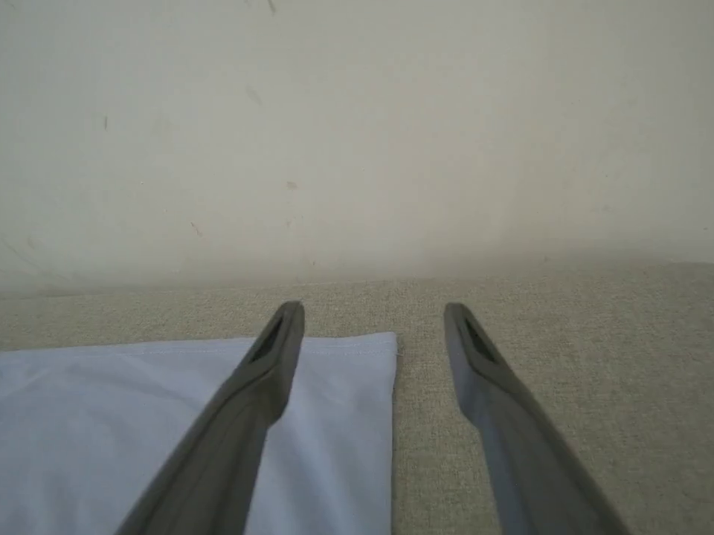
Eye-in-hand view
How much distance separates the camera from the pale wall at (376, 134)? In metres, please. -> 0.315
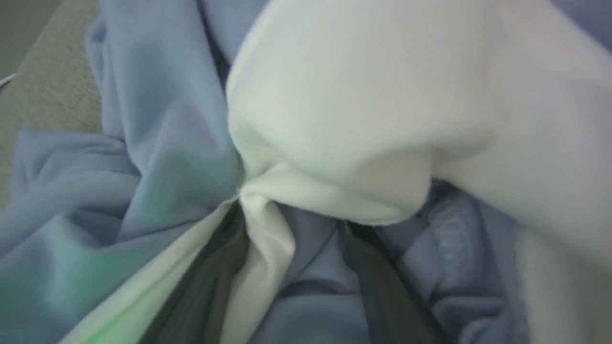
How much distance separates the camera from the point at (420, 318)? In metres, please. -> 0.049
